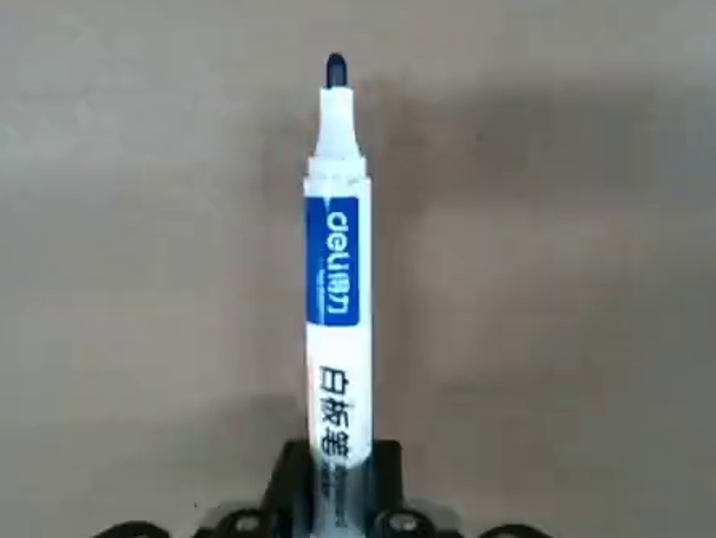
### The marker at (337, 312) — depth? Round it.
0.13 m.

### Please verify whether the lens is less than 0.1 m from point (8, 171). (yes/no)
No.

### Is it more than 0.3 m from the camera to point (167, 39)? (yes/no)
No.

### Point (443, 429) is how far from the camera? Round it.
0.19 m.

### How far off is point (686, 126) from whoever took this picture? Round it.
0.16 m.

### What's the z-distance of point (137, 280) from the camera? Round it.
0.18 m.

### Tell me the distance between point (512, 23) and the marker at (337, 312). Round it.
0.09 m.

